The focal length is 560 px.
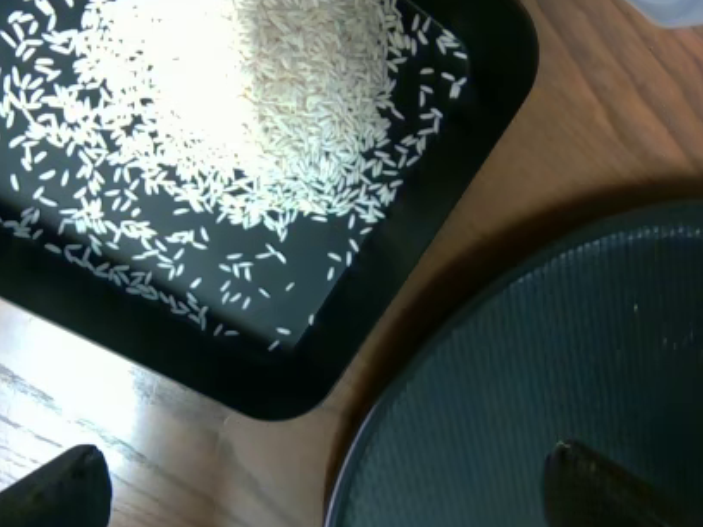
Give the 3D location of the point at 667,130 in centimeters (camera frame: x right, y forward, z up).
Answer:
(15.2, 27.6, 6.4)

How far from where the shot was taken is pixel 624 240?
28.0cm

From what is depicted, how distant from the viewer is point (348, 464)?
275mm

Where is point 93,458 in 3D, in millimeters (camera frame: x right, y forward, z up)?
(-42, 88, -32)

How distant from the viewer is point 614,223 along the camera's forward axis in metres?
0.274

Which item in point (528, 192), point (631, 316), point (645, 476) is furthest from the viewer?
point (645, 476)

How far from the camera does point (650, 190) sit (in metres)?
0.283

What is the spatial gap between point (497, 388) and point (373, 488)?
8.2cm

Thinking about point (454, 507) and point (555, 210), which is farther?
point (454, 507)

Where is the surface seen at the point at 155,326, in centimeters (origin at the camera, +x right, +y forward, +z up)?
(-8.4, 23.7, -2.7)

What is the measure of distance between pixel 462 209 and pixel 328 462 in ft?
0.470

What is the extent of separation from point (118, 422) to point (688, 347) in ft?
0.970

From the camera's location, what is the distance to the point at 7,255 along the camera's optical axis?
8.49 inches

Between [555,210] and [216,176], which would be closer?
[216,176]

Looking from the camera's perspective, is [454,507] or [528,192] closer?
[528,192]

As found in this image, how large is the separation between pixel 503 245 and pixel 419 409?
0.297 feet

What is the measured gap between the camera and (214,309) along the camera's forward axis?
248 mm

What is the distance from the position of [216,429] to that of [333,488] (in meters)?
0.070

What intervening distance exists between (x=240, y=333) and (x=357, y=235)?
69 millimetres

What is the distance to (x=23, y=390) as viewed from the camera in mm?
241

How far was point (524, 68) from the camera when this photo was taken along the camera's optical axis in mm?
213

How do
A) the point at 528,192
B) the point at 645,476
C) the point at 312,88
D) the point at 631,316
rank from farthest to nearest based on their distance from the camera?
the point at 645,476 > the point at 631,316 > the point at 528,192 > the point at 312,88

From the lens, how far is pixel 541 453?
30.3 cm
